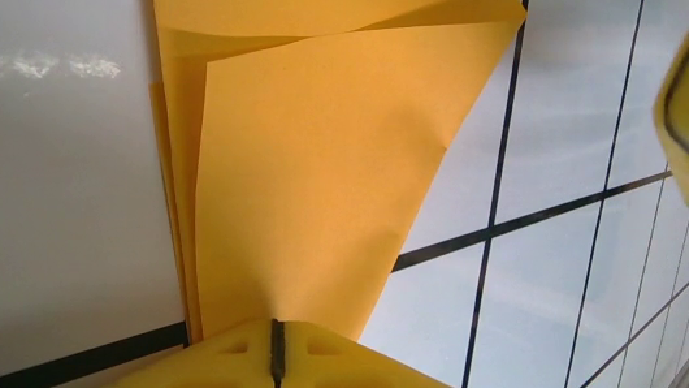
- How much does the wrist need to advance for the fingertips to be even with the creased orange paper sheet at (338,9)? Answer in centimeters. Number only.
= 2.4
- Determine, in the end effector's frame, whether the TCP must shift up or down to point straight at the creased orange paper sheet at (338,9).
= up
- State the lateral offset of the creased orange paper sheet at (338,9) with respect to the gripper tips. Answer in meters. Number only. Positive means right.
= 0.010
